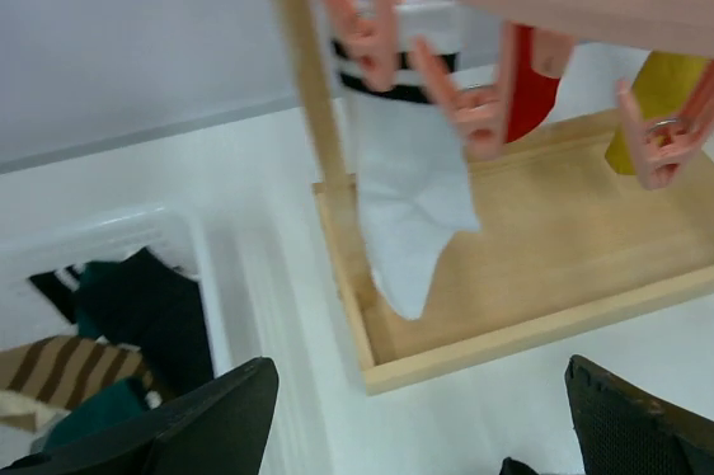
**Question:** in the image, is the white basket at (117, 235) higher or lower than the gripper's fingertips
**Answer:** higher

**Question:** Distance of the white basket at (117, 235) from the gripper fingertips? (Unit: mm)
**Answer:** 449

